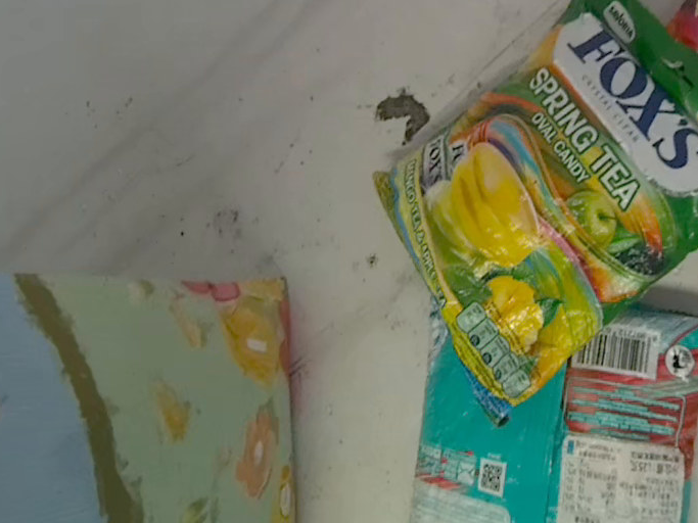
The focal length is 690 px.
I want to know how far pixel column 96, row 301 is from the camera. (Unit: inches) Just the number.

11.2

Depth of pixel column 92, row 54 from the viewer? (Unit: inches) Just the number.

19.9

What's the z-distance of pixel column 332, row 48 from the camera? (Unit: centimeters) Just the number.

39.5

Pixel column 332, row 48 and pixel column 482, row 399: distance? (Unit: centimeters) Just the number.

20.9

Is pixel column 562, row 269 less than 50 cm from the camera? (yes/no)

Yes.

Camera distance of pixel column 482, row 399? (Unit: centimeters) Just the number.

28.2

